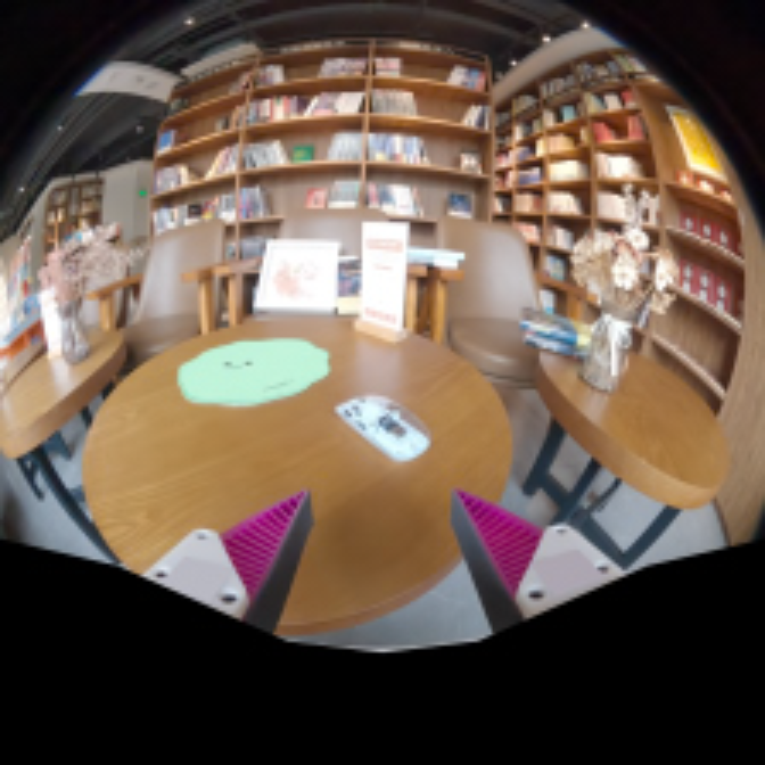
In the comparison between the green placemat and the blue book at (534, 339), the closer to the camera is the green placemat.
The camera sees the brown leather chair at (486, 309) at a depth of one hundred fourteen centimetres.
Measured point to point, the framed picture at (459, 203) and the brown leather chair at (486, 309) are one hundred twenty-one centimetres apart.
